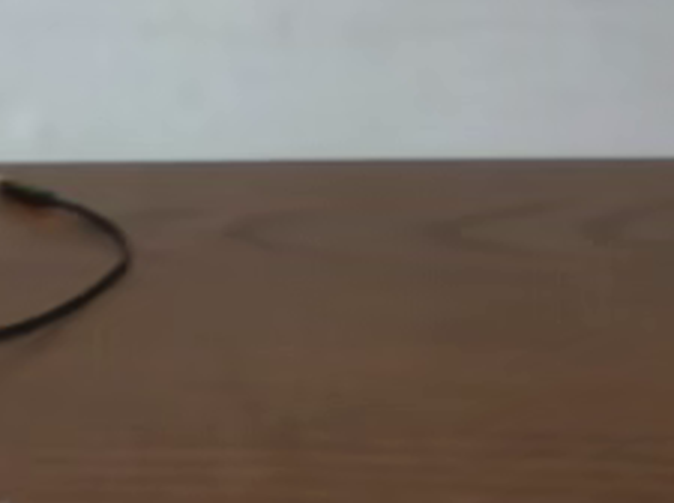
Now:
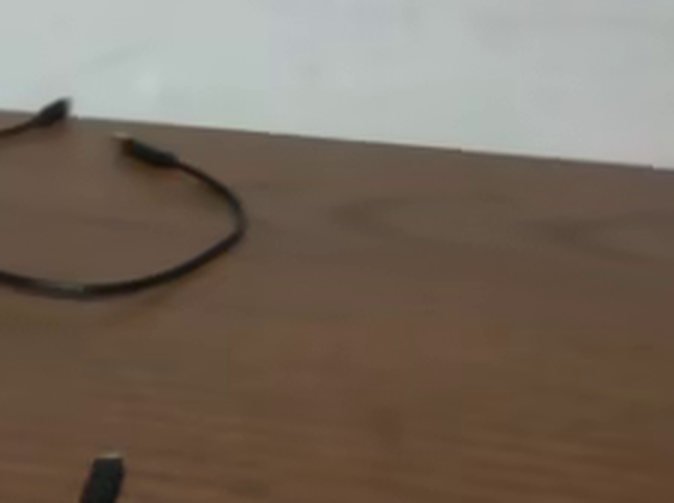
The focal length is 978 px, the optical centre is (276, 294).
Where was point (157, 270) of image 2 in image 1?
[42, 311]
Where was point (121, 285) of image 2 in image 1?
[6, 330]
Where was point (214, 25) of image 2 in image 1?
[82, 60]
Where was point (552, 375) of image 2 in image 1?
[443, 373]
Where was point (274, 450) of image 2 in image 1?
[170, 480]
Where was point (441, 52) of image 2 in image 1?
[312, 66]
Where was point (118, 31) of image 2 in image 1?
out of view
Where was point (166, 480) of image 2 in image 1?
out of view
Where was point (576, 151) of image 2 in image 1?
[454, 151]
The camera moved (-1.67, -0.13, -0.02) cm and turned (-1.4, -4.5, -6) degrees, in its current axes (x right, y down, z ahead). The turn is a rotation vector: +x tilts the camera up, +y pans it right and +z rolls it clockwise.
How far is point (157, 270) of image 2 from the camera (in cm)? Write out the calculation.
Match in image 1: (42, 311)
Lens distortion: small
Without the rotation = (42, 311) rotated by (1.4, 4.5, 6) degrees = (122, 267)
Disparity in x = 122 - 157 = -35 px
Pixels from centre = 122 - 276 = -154 px
Depth = (focal length * move right - pixels from centre * move ahead) / disparity = (978 * (-1.67) - (-154) * (-0.02)) / (-35) = (-1633.26 - 3.08) / (-35) = -1636.34 / (-35) = 46.8 cm
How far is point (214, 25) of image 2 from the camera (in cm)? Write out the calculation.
Match in image 1: (82, 60)
Lens distortion: small
Without the rotation = (82, 60) rotated by (1.4, 4.5, 6) degrees = (186, 22)
Disparity in x = 186 - 214 = -28 px
Pixels from centre = 186 - 276 = -90 px
Depth = (focal length * move right - pixels from centre * move ahead) / disparity = (978 * (-1.67) - (-90) * (-0.02)) / (-28) = (-1633.26 - 1.8) / (-28) = -1635.06 / (-28) = 58.4 cm
